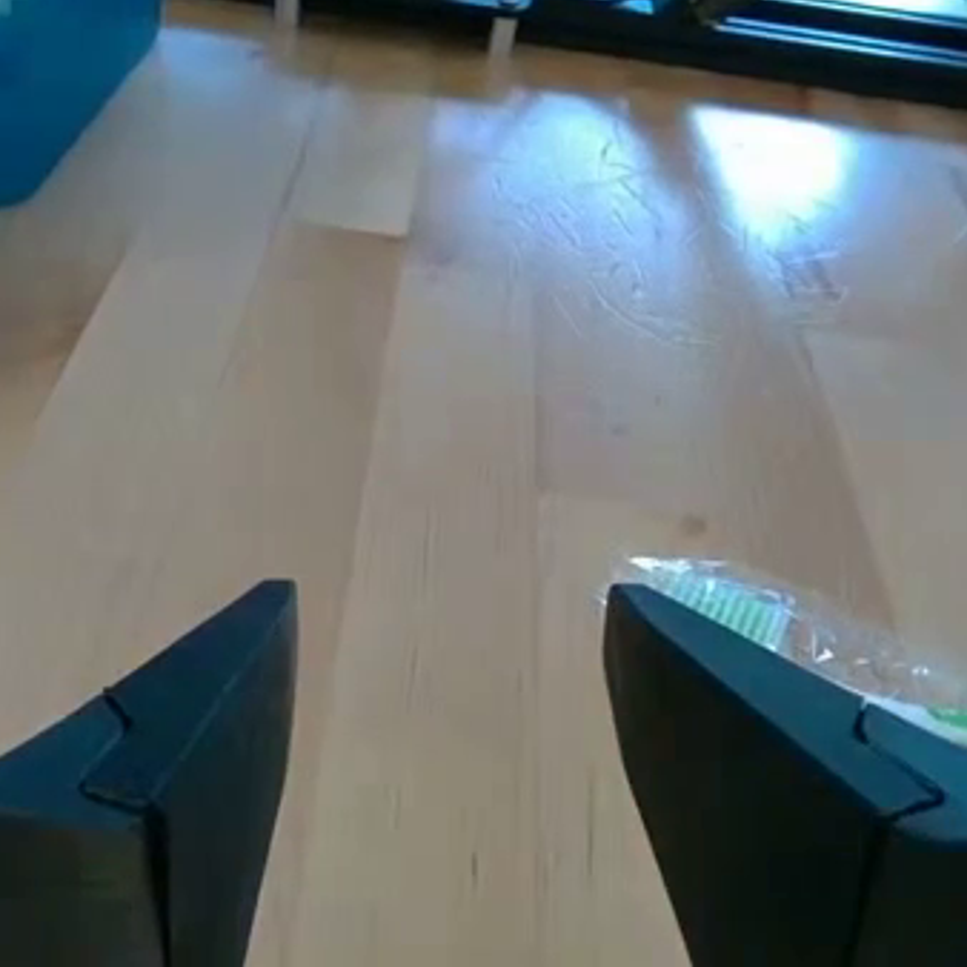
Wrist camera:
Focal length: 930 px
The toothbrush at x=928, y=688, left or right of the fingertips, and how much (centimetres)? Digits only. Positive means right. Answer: 12.8
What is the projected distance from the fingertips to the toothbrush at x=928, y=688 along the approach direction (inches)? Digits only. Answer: 3.8
